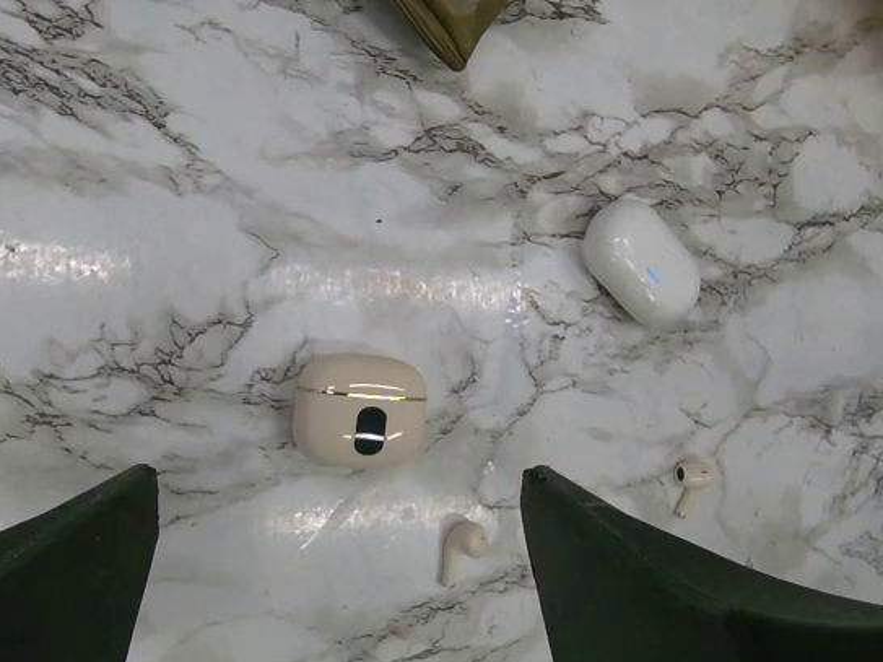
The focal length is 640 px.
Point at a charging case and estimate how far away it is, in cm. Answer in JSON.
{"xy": [360, 405], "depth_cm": 24.2}
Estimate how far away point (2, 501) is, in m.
0.223
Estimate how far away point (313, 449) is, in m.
0.243
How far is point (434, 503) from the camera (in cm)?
28.6
